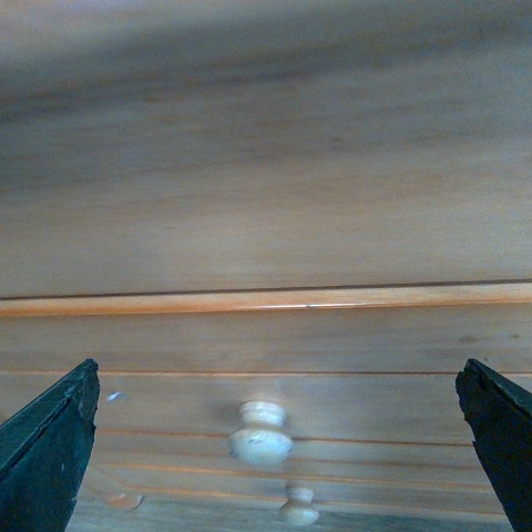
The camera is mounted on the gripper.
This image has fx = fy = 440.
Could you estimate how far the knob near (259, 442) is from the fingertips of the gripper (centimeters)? 7.1
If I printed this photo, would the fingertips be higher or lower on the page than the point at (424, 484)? higher
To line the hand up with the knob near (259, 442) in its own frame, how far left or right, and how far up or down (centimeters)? right by 0.1, then down by 6.4
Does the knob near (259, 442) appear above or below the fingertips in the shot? below
